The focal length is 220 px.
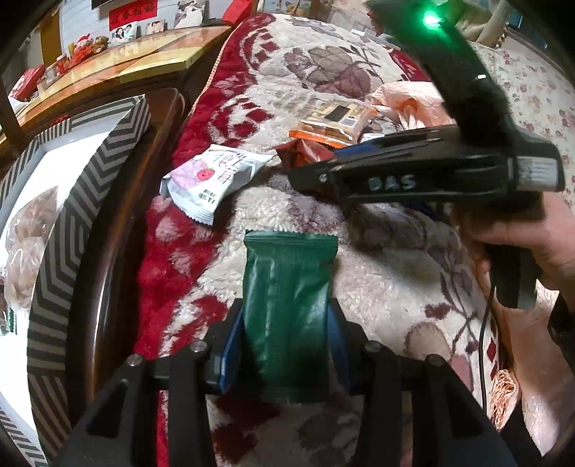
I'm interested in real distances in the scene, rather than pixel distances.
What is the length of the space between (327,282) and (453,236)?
166 mm

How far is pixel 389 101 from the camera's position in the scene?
1.006 ft

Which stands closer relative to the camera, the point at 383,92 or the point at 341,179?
the point at 341,179

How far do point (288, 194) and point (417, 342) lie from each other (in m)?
0.145

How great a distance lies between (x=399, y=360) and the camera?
0.066 metres

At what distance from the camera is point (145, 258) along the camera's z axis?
135 millimetres

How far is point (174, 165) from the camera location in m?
0.181

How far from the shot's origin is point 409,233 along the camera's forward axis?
0.522 feet

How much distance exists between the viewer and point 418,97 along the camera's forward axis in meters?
0.230

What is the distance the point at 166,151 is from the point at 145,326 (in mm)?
163

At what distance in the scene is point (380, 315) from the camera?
0.133 meters

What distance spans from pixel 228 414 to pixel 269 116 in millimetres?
270

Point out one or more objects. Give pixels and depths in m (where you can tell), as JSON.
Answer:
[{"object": "dark green snack packet", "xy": [289, 280], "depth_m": 0.112}, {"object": "white strawberry packet", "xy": [212, 179], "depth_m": 0.136}, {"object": "fleece blanket", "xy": [377, 280], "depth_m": 0.145}, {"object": "zigzag-striped box", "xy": [58, 223]}, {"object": "orange cracker pack", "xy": [334, 121], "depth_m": 0.188}]

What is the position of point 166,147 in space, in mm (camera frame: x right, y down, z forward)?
(-119, -102, 183)

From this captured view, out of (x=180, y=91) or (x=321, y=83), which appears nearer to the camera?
(x=321, y=83)

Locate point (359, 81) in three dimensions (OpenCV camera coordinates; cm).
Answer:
(14.5, -32.0, 31.9)

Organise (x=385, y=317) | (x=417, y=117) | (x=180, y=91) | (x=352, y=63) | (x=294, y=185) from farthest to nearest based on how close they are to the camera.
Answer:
(x=180, y=91) > (x=352, y=63) > (x=417, y=117) > (x=294, y=185) > (x=385, y=317)

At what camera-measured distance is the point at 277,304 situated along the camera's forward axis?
10.7cm
